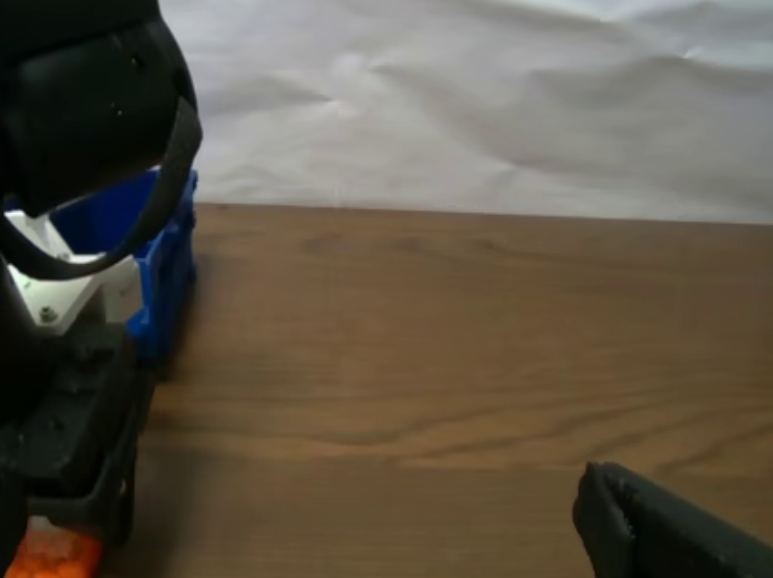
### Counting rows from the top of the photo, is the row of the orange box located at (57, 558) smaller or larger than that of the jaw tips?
larger

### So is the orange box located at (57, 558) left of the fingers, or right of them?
left

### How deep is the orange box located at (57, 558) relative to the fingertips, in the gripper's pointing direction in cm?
8.7

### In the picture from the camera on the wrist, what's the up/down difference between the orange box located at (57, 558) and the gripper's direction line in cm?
14.5 down

